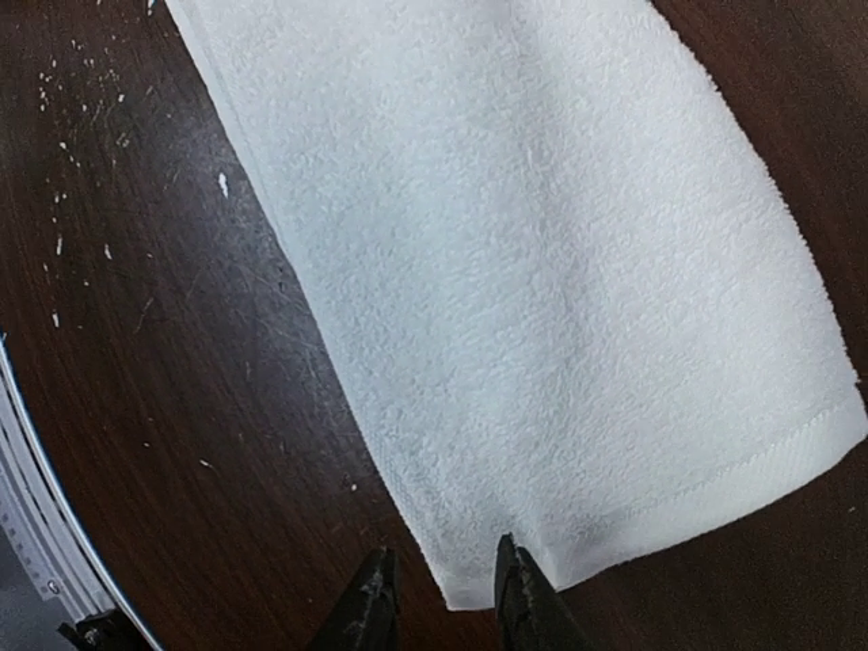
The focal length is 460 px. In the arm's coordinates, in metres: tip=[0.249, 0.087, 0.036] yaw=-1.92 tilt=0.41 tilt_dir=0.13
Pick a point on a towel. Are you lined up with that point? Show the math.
Towel: at (544, 244)
Going straight down, the gripper lands at: (467, 514)
Offset right in the picture: about 0.021 m
Offset up in the picture: about 0.071 m
Picture right, in the arm's axes = (cos(yaw), sin(yaw)) = (cos(-1.92), sin(-1.92)) = (-0.342, -0.940)
Picture up, in the arm's axes = (-sin(yaw), cos(yaw)) = (0.940, -0.342)
Move = offset right * picture right + offset up * picture up = 0.021 * (-0.342, -0.940) + 0.071 * (0.940, -0.342) = (0.060, -0.044) m
New position = tip + move = (0.249, 0.087) + (0.060, -0.044) = (0.309, 0.043) m
Length of the move = sqrt(0.060^2 + (-0.044)^2) = 0.074 m
Lined up (within 0.02 m)? 0.074 >= 0.02, so no
